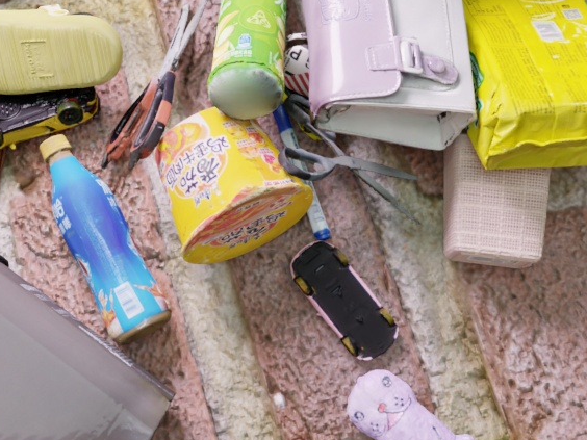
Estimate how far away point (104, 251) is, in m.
0.922
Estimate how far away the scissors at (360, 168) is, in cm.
92.2
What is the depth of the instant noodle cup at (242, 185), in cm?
92.6
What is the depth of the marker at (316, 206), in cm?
97.3
